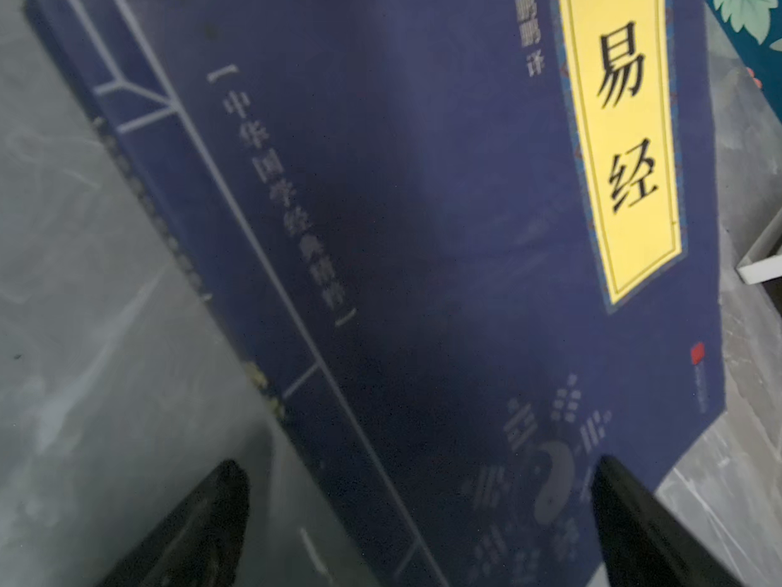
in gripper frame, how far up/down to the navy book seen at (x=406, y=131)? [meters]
0.066m up
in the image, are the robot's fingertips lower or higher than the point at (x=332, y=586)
higher
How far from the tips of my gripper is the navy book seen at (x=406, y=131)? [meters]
0.071m
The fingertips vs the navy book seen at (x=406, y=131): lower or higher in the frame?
lower
